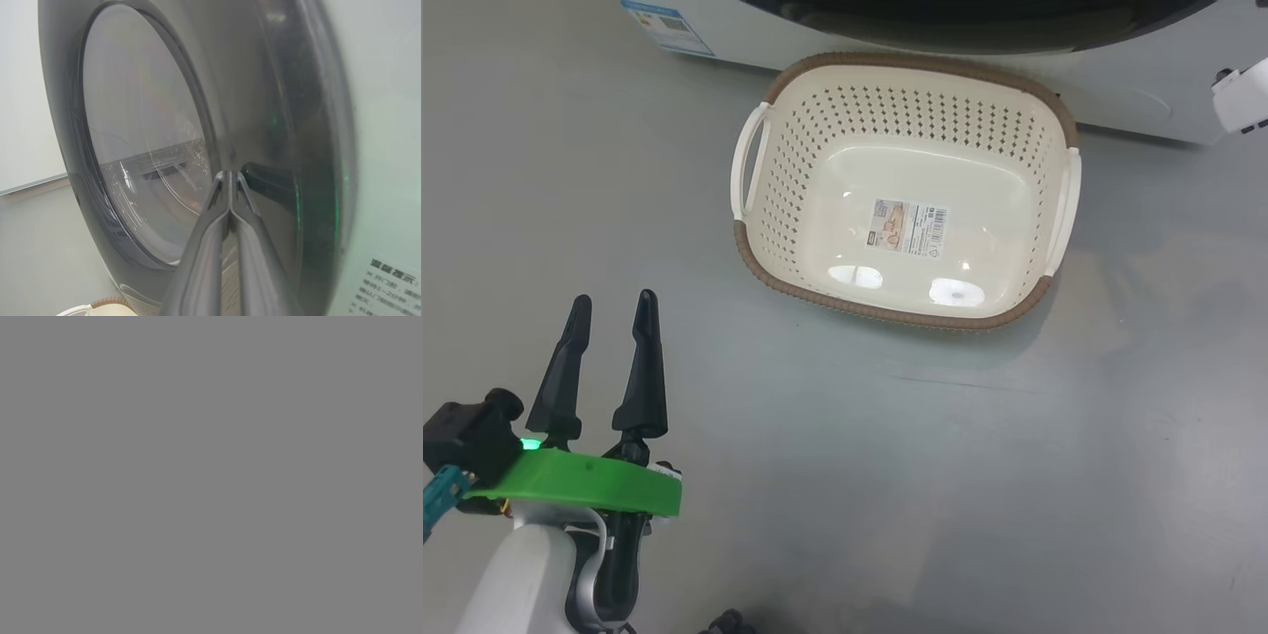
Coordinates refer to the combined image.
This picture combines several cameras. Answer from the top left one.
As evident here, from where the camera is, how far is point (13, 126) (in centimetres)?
86.9

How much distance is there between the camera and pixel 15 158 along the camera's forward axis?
89.9cm

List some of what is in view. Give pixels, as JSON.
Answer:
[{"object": "washing machine door", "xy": [274, 110]}]

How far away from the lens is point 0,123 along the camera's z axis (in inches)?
33.26

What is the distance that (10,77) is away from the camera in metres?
0.818

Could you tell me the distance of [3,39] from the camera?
30.49 inches
